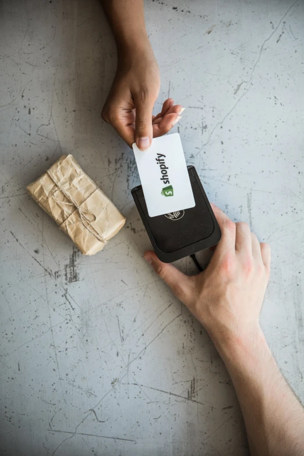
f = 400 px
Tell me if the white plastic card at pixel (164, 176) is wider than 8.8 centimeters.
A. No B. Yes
A
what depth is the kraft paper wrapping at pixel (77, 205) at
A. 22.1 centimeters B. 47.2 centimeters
B
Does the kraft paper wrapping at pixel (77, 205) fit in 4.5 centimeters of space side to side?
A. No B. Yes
A
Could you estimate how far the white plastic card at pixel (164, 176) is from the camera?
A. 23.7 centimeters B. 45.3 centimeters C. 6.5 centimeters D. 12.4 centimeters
B
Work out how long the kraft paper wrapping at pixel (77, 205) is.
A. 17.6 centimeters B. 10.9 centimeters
B
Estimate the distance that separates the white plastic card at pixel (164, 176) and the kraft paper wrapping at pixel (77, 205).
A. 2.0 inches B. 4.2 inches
B
